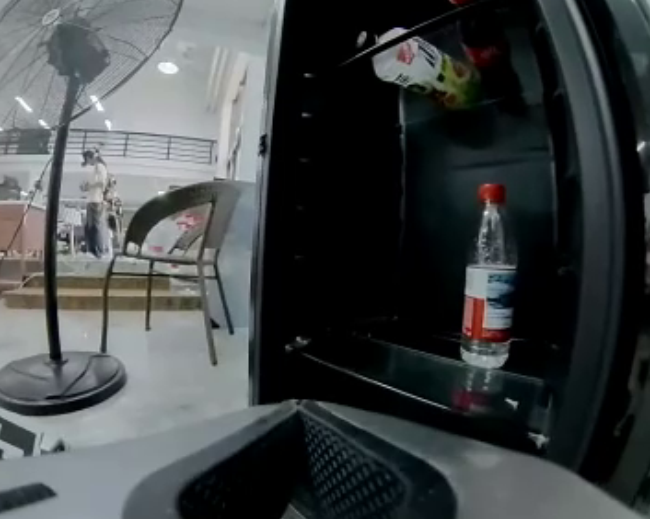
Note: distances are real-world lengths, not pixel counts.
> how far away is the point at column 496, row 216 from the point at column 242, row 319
Somewhere around 1.38 meters.
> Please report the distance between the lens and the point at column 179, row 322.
Around 1.46 meters.
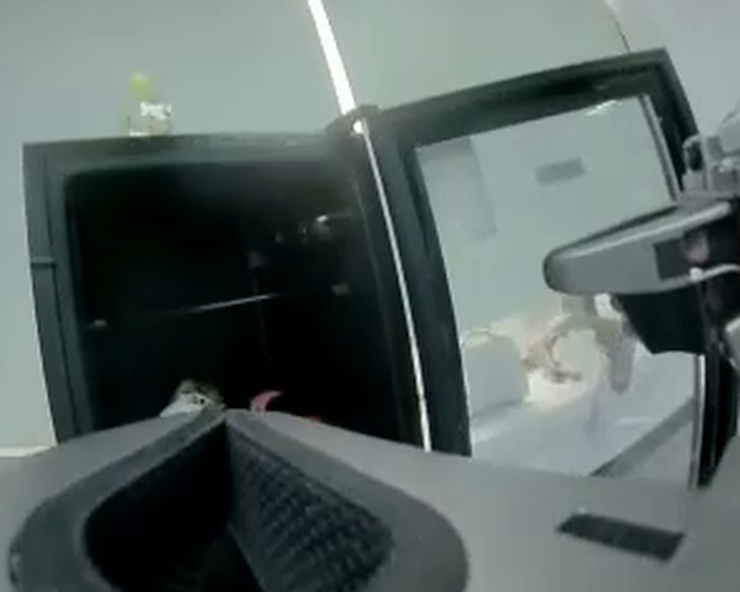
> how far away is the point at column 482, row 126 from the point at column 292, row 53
Somewhere around 0.90 meters.
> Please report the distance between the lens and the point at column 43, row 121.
Around 0.76 meters.
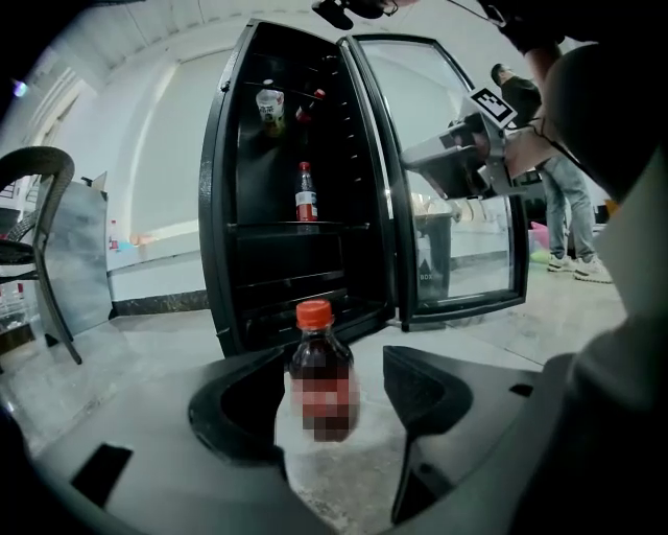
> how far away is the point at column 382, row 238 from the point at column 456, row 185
Somewhere around 0.20 meters.
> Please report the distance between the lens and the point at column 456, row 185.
Around 0.19 meters.
